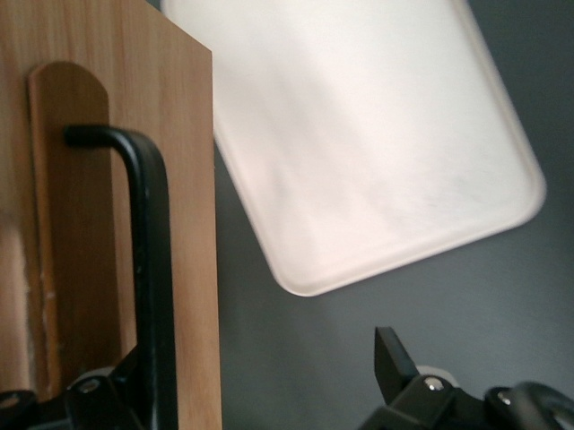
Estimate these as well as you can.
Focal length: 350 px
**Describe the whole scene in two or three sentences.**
A light wood-grain panel with a black bar handle, mounted over a darker rounded strip, stands at the left. Beside it, a white rounded rectangular item like a tray or board lies at an angle against a plain dark grey surface. Black gripper parts with screws show along the bottom edge.

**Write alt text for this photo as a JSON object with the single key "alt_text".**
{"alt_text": "Wooden panel with a black bar handle next to a white rounded rectangular tray or board on a dark grey surface, with black gripper parts at the bottom"}

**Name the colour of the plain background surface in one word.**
Grey

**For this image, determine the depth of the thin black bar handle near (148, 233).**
~11 centimeters

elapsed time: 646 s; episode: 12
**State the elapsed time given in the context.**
646 s

